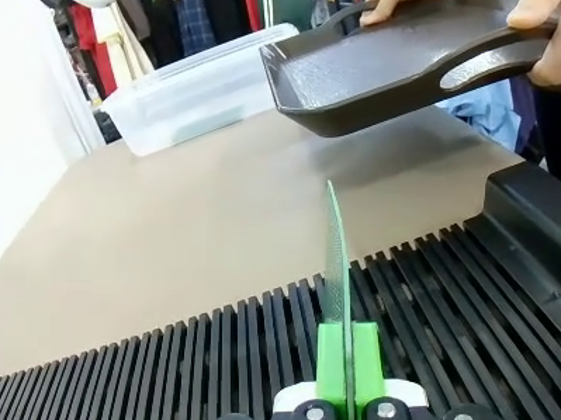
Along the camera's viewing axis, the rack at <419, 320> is 24 cm out.
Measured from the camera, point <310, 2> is 180 cm away.
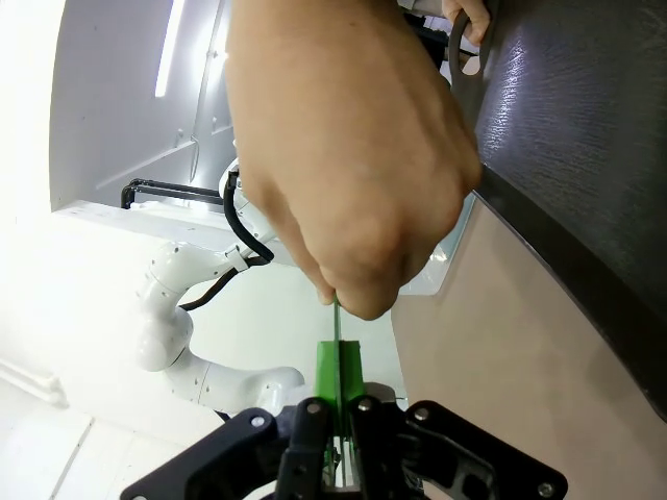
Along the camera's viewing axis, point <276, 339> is 203 cm out.
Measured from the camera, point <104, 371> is 230 cm away.
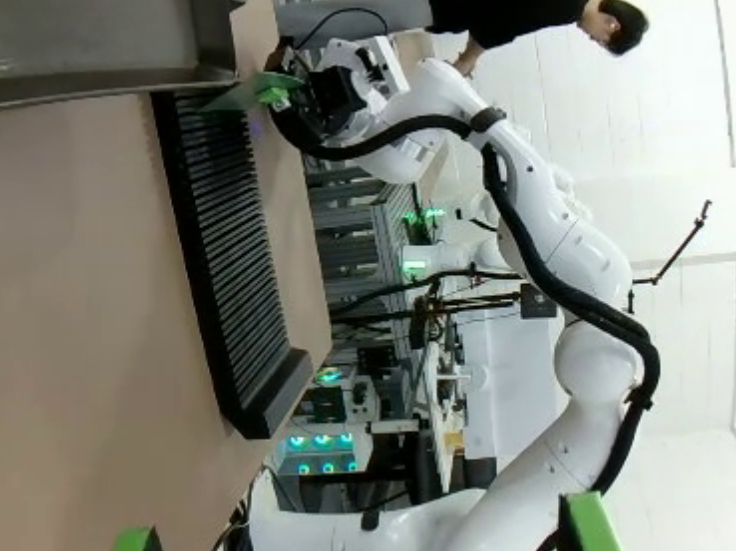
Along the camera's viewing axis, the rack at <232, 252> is 74 cm out.
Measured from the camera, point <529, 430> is 272 cm away.
